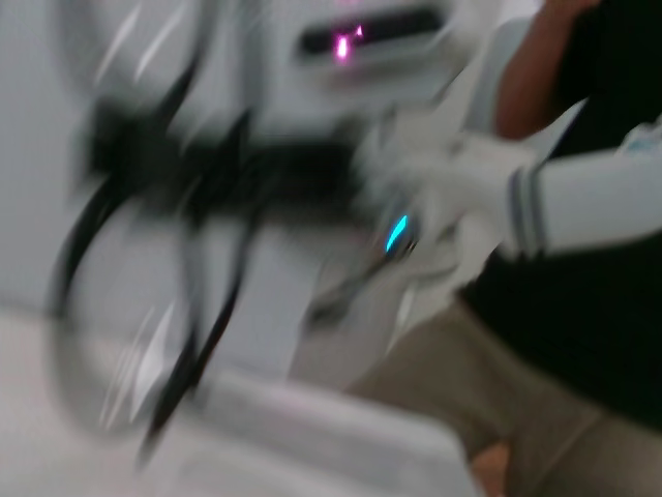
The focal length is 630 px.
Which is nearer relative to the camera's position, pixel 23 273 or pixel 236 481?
pixel 236 481

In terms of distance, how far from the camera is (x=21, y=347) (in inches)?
22.16

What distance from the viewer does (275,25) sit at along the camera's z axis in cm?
60.5

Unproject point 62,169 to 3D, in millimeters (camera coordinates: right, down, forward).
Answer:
(-256, -80, 622)

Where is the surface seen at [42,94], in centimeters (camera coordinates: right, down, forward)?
(-26.8, -14.9, 60.6)

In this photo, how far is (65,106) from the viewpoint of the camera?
61.0cm

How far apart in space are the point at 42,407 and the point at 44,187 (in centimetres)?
23.4

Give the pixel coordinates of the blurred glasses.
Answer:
[125,260]

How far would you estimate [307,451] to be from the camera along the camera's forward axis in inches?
21.52

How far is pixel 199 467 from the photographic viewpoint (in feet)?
1.606

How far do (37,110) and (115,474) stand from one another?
35.6 cm

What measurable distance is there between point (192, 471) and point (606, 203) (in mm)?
364

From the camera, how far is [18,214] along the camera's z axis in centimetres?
62.9

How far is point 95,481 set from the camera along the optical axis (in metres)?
0.430

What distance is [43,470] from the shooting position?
0.423 meters

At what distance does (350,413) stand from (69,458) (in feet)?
0.886
